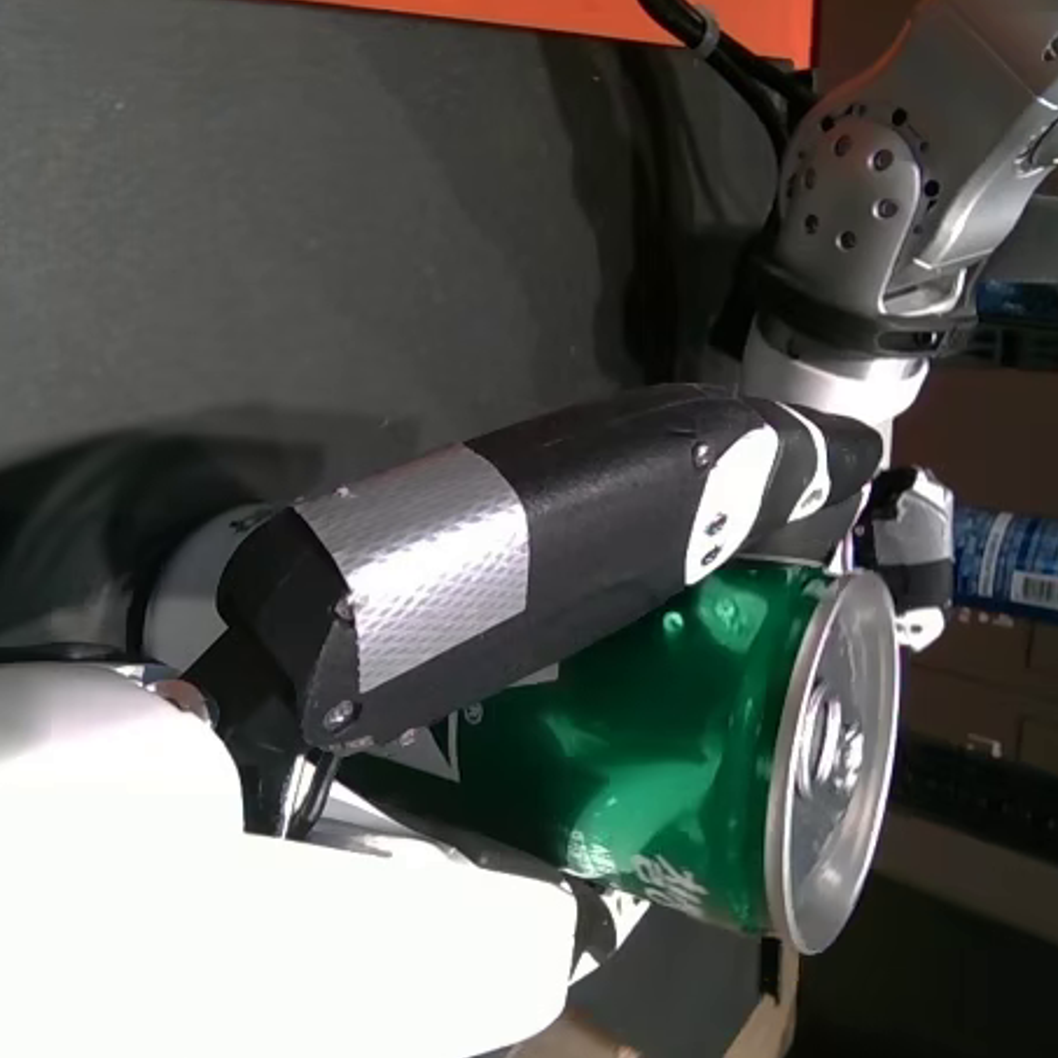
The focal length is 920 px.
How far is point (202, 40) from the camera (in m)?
0.18
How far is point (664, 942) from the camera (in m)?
0.41
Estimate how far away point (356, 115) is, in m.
0.21
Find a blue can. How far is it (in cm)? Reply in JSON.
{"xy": [1047, 571], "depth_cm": 43.2}
